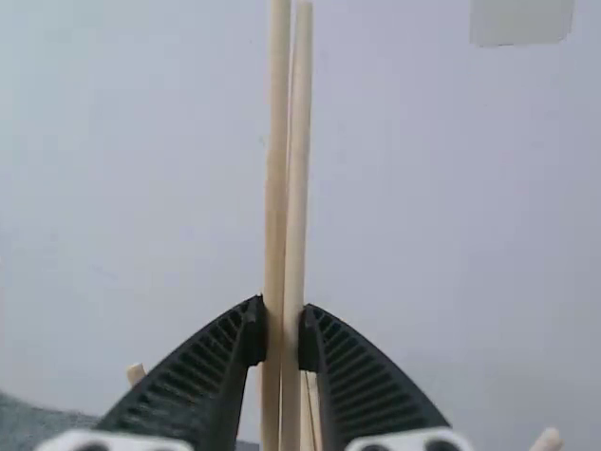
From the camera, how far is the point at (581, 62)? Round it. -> From the lens, the point at (581, 62) is about 28 centimeters away.
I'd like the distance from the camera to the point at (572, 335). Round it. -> The point at (572, 335) sits 33 centimeters from the camera.
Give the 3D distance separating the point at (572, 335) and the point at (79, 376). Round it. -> The 3D distance between the point at (572, 335) and the point at (79, 376) comes to 52 centimeters.
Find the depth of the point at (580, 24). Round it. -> The point at (580, 24) is at a depth of 28 centimeters.
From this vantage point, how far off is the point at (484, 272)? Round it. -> The point at (484, 272) has a depth from the camera of 34 centimeters.
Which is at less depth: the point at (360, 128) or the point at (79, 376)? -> Of the point at (360, 128) and the point at (79, 376), nearest the camera position is the point at (360, 128).
